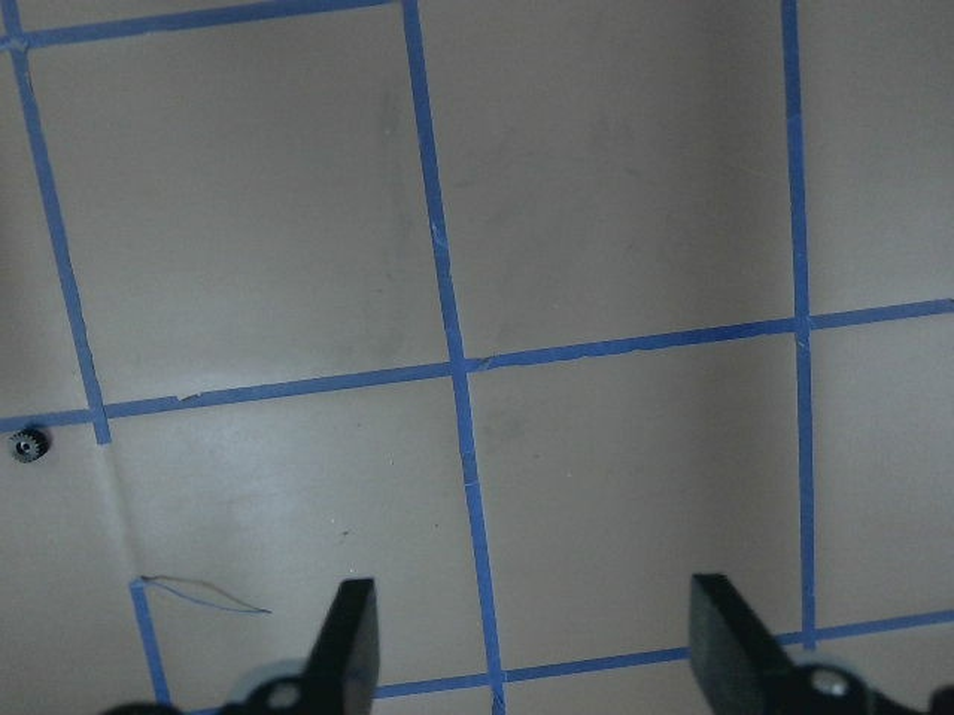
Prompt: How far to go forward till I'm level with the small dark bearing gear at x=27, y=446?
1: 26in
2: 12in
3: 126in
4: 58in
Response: 2

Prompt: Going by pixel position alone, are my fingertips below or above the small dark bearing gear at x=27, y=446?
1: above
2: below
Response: 2

